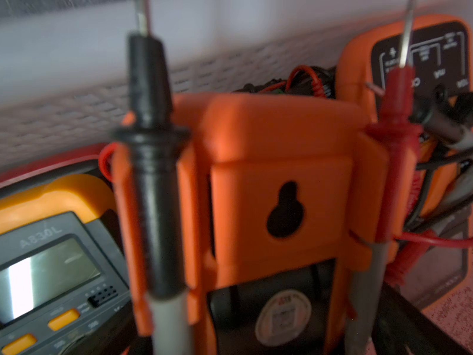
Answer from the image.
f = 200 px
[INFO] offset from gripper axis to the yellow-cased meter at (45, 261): 0.095 m left, then 0.018 m up
